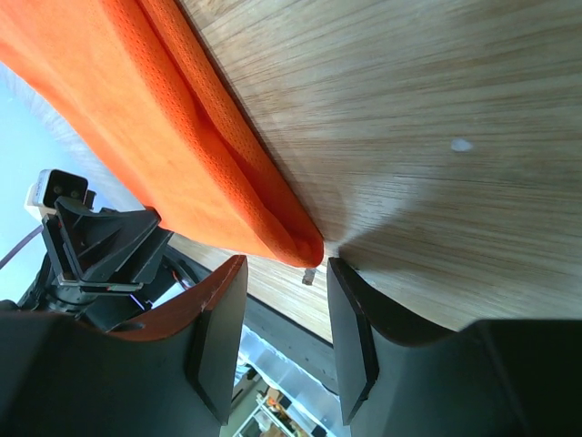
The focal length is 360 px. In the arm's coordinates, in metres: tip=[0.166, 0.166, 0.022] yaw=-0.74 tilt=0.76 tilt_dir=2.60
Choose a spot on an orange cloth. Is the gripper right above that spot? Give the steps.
Orange cloth: pixel (124, 88)
Going straight down, the gripper lands at: (285, 261)
Offset right in the picture ≈ -0.089 m
Offset up in the picture ≈ 0.039 m
Picture right, in the arm's axes = (cos(yaw), sin(yaw)) = (cos(-0.74), sin(-0.74)) = (0.738, -0.674)
Picture up, in the arm's axes = (-sin(yaw), cos(yaw)) = (0.674, 0.738)
Move = offset right × picture right + offset up × picture up = -0.089 × (0.738, -0.674) + 0.039 × (0.674, 0.738) = (-0.039, 0.089) m
Target = tip + move = (0.166, 0.166) + (-0.039, 0.089) = (0.127, 0.255) m
Length of the move = √((-0.039)² + 0.089²) = 0.097 m
Lined up (within 0.02 m)? 0.097 ≥ 0.02, so no
